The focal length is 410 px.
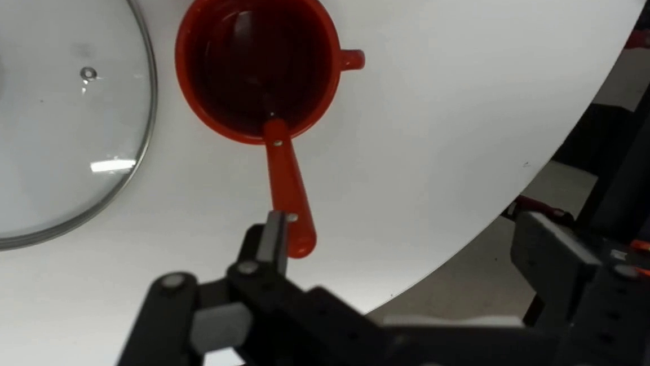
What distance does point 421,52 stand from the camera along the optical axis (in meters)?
0.326

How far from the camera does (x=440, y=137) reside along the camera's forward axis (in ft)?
1.139

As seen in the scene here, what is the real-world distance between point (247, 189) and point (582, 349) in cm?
27.4

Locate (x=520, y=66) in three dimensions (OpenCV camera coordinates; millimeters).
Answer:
(162, -97, 345)

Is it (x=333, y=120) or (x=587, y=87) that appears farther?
(x=587, y=87)

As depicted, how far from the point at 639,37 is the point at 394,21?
24.6cm

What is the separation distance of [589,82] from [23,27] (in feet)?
1.441

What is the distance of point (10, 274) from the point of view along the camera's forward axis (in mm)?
311

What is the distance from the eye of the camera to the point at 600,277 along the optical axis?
0.380 ft

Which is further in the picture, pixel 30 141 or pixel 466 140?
pixel 466 140

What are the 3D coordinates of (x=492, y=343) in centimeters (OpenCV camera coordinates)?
(3.7, 3.5, 9.2)

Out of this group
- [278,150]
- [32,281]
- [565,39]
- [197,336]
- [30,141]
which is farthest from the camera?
[565,39]

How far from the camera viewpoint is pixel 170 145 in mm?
310

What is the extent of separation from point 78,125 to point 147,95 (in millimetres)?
53

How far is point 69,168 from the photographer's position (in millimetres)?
298

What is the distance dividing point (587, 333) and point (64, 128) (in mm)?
322

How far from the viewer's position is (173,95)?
30.1 centimetres

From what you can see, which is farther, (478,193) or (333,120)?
(478,193)

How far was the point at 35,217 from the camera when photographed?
30.2 cm

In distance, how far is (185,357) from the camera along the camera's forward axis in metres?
0.083

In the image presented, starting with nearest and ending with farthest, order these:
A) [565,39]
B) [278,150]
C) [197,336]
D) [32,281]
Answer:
1. [197,336]
2. [278,150]
3. [32,281]
4. [565,39]

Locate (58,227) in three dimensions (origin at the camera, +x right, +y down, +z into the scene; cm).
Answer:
(-19.8, 3.3, 30.6)

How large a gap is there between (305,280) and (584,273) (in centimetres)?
25.9
